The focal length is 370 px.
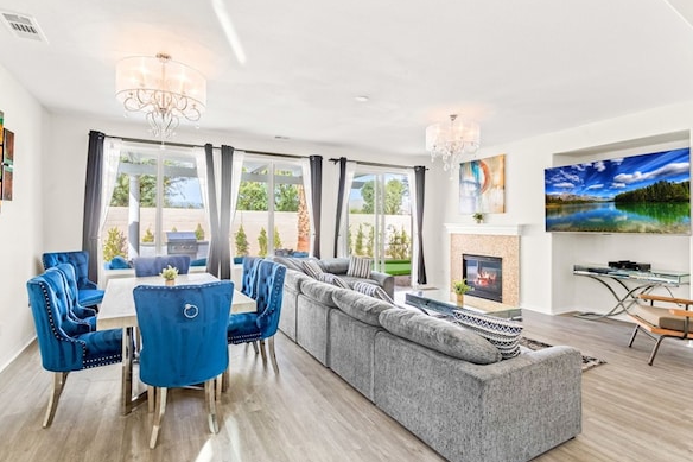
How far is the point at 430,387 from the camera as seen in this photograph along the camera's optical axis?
2.29 m

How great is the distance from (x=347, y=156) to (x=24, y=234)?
5.00m

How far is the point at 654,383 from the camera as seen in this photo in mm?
3258

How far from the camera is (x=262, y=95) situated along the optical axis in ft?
14.0

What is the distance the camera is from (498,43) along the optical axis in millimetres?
2985

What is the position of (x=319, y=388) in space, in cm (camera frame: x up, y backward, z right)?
(-132, -312, -22)

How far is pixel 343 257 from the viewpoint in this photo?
7.28 meters

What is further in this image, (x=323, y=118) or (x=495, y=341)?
(x=323, y=118)

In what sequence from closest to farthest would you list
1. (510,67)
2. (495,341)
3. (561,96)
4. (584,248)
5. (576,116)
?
(495,341), (510,67), (561,96), (576,116), (584,248)

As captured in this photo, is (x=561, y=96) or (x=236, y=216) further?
(x=236, y=216)

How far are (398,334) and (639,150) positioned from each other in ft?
16.7

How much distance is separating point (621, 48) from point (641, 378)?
2888 millimetres

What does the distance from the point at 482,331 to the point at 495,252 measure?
4.82 metres

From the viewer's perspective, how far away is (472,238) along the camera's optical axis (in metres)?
7.18

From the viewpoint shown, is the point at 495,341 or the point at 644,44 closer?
the point at 495,341

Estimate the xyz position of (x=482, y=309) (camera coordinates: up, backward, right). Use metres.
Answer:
(-0.87, -4.15, 1.52)

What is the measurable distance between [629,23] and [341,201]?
16.5ft

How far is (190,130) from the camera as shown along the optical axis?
588cm

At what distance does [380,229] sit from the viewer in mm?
7975

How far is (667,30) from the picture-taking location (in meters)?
2.73

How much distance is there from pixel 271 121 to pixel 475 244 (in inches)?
172

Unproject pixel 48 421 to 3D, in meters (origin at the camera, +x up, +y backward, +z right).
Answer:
(-1.28, -2.55, -2.01)

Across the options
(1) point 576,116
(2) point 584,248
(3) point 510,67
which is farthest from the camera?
(2) point 584,248
